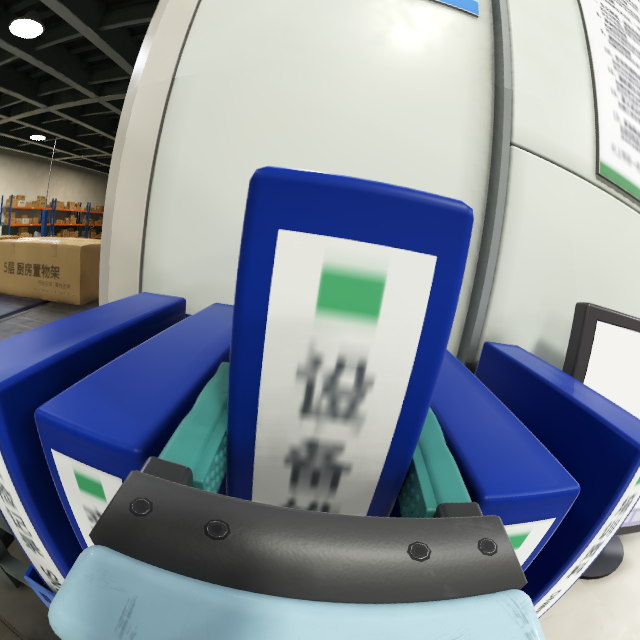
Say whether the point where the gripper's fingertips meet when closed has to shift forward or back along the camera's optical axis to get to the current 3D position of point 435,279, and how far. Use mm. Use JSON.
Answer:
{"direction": "back", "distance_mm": 95}

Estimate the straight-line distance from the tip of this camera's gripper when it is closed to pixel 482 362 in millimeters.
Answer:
254

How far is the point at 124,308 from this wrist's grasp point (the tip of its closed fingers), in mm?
183

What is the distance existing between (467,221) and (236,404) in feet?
0.24

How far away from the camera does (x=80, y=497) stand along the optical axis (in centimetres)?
9.6

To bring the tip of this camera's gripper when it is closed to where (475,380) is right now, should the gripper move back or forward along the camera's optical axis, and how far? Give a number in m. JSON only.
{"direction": "forward", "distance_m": 0.034}

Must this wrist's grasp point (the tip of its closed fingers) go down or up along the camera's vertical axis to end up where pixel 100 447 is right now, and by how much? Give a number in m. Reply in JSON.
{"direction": "down", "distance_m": 0.024}

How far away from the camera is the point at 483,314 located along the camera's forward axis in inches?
14.45

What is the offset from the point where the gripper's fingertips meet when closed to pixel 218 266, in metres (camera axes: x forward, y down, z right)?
(0.199, -0.082, -0.121)

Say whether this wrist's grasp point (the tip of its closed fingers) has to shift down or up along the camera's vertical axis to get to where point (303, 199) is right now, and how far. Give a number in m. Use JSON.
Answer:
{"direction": "up", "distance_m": 0.046}

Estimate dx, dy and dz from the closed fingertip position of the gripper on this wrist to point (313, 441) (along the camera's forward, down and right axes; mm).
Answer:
(-84, 13, -4)

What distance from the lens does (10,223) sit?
5565 mm

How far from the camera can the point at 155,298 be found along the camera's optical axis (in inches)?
11.42

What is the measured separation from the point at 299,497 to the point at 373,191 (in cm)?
8.6

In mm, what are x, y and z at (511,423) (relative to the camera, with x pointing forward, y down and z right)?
(143, 53, 99)

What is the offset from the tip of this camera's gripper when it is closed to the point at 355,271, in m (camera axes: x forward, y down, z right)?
(-0.095, -0.030, 0.006)

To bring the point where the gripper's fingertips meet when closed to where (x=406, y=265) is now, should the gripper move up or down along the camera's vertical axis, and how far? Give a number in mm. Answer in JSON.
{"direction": "up", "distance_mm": 32}

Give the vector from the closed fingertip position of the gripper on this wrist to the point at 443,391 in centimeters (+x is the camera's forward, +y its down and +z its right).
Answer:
(1.0, 2.2, 6.9)

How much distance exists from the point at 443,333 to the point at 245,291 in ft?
0.16

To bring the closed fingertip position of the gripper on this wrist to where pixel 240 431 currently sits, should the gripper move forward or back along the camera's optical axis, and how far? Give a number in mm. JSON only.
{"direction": "back", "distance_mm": 84}
